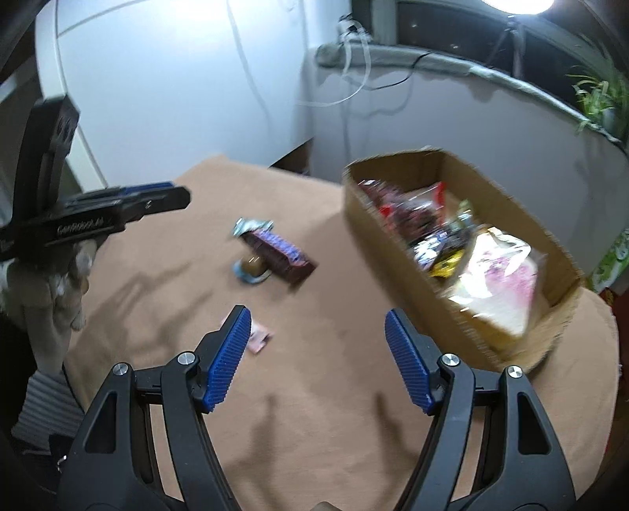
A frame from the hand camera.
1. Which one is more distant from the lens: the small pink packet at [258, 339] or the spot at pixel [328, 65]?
the spot at pixel [328, 65]
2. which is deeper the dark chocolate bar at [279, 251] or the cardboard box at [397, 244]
the dark chocolate bar
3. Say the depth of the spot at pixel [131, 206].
~12.1 cm
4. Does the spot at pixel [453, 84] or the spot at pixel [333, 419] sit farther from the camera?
the spot at pixel [453, 84]
